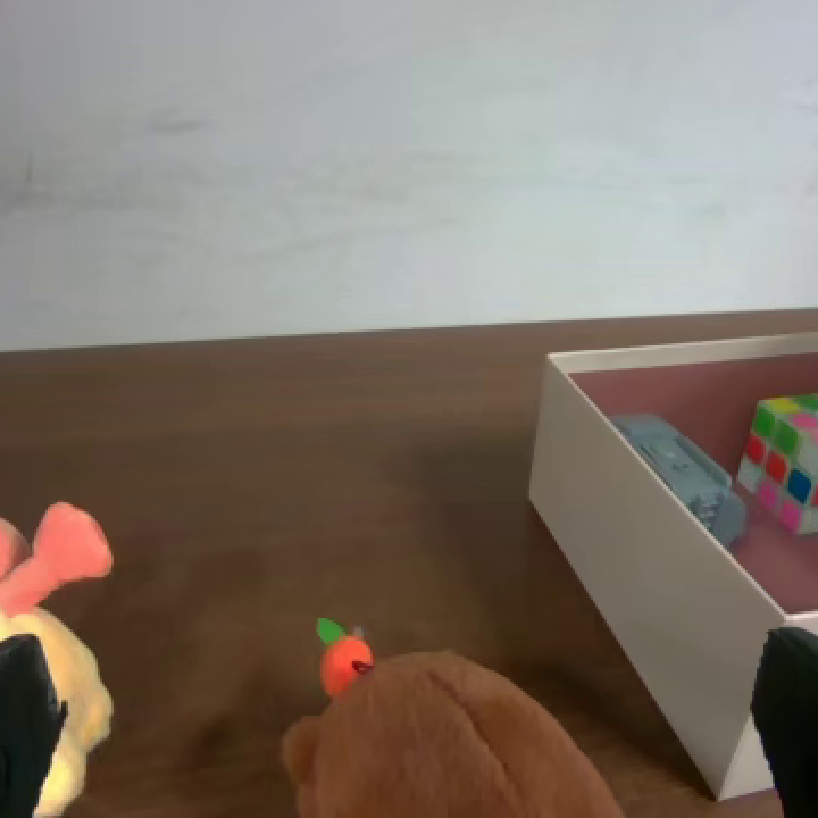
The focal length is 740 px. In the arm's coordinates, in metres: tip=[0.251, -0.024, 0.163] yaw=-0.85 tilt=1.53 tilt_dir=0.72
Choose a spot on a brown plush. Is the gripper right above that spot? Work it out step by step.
Brown plush: pixel (435, 741)
Going straight down, the gripper lands: below the picture
Gap right in the picture: about 0.009 m
Gap up in the picture: about 0.057 m
Picture right, in the arm's axes = (cos(yaw), sin(yaw)) = (cos(-0.85), sin(-0.85)) = (0.660, -0.751)
Picture up, in the arm's axes = (-sin(yaw), cos(yaw)) = (0.751, 0.660)
Move = gap right * picture right + gap up * picture up = 0.009 * (0.660, -0.751) + 0.057 * (0.751, 0.660) = (0.049, 0.031) m
New position = tip + move = (0.251, -0.024) + (0.049, 0.031) = (0.300, 0.007) m
Distance to move = sqrt(0.049^2 + 0.031^2) = 0.058 m
Lined up (within 0.02 m)? 0.058 >= 0.02, so no
